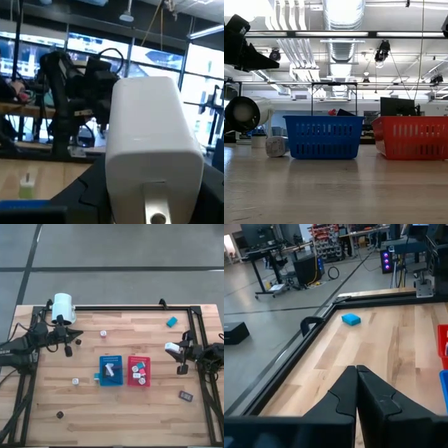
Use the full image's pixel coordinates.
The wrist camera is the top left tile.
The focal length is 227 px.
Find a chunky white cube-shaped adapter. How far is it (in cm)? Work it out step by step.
Location: (148, 159)
Edge pixels: (105, 154), (201, 150)
Size in the image = sqrt((201 - 105)^2 + (154 - 150)^2) = 96 px
True size ≈ 2.8 cm
Distance = focal length * true size / size in the image = 227 * 2.8 / 96 = 6.6 cm
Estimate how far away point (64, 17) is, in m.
3.900
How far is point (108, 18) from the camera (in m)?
4.071
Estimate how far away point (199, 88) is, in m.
4.546
